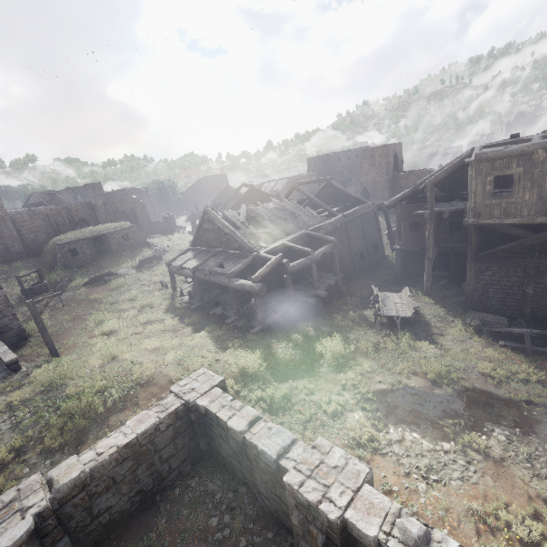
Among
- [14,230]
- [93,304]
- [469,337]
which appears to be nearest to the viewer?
[469,337]

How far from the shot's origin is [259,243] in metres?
19.3

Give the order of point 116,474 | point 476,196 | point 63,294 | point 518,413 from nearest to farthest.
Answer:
point 116,474, point 518,413, point 476,196, point 63,294

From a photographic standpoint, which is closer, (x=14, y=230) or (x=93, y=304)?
(x=93, y=304)

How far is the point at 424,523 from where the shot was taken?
492 cm

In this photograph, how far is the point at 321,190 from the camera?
29.8 metres

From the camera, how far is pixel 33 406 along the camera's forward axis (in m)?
11.5

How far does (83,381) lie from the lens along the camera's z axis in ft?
41.3

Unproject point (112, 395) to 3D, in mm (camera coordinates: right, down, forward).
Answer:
(-6495, 4920, 11880)

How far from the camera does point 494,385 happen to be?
36.6ft

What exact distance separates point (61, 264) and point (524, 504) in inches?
1410

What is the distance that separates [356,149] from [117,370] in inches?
2349

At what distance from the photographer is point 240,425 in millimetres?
7406

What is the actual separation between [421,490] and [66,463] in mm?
9121

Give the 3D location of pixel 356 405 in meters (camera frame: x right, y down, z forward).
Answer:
(3.12, 4.92, 10.88)

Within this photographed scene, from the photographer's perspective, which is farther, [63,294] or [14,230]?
[14,230]

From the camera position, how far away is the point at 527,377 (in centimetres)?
1122

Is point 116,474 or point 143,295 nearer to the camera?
point 116,474

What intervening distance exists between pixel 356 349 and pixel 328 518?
30.9 feet

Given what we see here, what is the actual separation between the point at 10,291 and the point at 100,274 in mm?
7720

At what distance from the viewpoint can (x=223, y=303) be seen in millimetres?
18913

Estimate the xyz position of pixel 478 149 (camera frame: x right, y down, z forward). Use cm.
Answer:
(1004, -607, 1390)

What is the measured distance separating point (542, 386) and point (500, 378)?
1.28 meters
